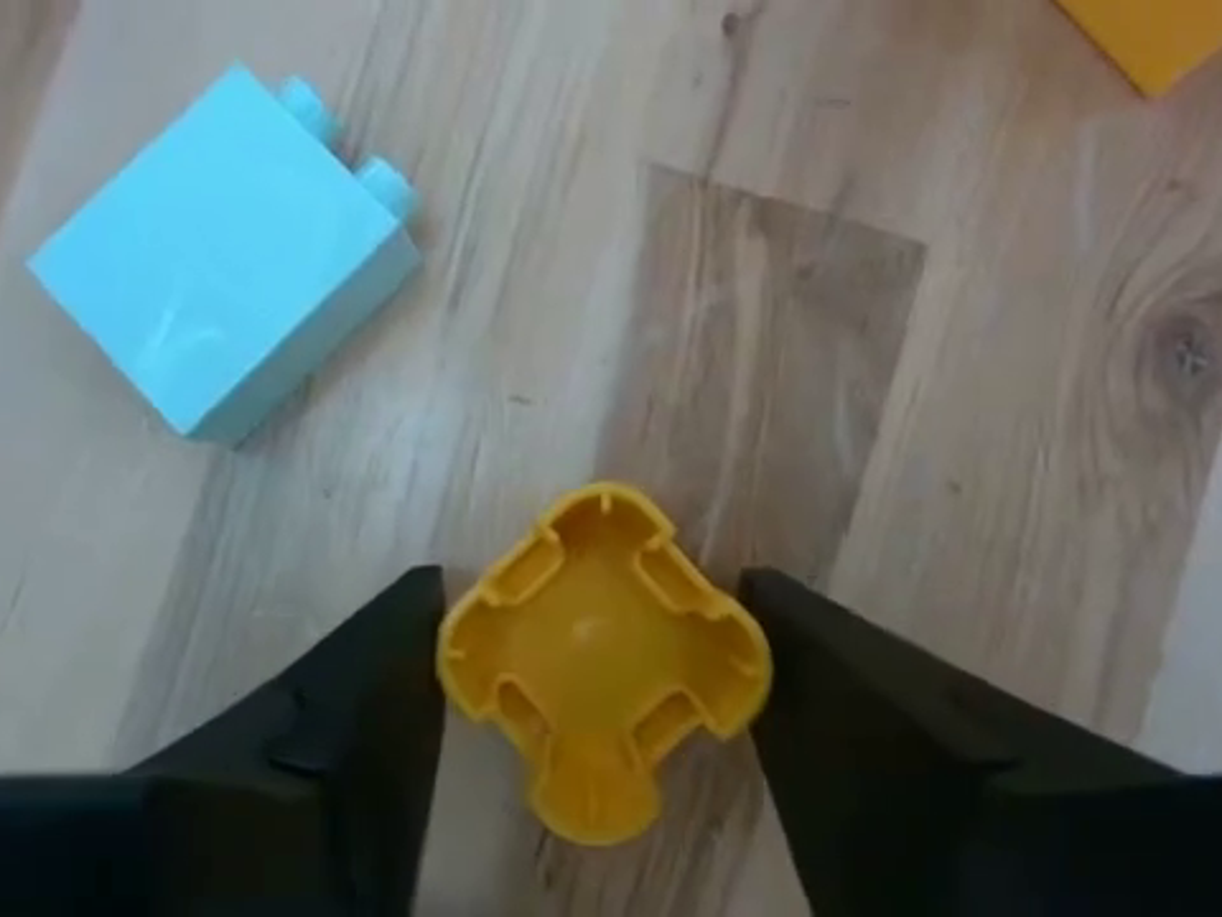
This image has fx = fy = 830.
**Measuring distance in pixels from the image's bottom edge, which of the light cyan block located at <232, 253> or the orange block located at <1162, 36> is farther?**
the orange block

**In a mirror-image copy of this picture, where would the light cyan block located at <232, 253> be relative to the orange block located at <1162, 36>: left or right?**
right

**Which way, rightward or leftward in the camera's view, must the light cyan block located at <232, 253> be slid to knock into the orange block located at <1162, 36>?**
rightward

